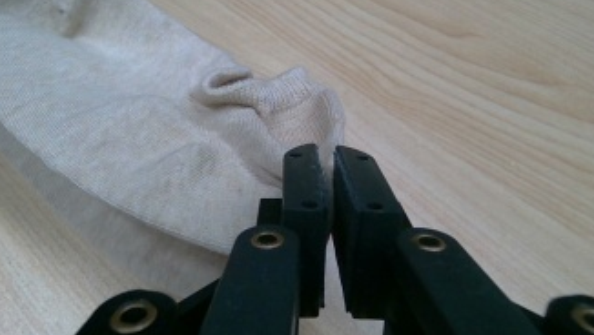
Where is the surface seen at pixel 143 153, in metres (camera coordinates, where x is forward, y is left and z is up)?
(0.113, 0.044, 0.004)

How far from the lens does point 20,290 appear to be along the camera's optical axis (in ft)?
0.410

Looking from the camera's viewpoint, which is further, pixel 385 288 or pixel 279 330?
pixel 385 288

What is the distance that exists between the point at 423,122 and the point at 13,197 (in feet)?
0.548

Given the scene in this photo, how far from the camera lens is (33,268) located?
0.129 metres

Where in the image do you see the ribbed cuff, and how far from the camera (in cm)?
(281, 99), 11.8 cm

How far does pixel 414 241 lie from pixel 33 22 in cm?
16.7

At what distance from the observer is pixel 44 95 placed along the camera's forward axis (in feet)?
0.411

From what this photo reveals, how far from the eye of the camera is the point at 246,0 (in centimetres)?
21.9

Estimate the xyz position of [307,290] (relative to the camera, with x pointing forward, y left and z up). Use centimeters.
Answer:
(7.7, -0.2, -2.4)

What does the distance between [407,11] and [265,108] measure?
0.486ft

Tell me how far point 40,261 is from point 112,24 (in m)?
0.096

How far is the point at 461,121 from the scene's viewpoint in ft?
0.594

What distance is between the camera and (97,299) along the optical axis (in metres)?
0.125

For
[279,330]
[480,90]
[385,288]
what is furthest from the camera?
[480,90]

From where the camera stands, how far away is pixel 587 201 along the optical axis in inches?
6.40

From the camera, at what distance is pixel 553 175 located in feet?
0.552

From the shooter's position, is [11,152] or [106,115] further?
[11,152]
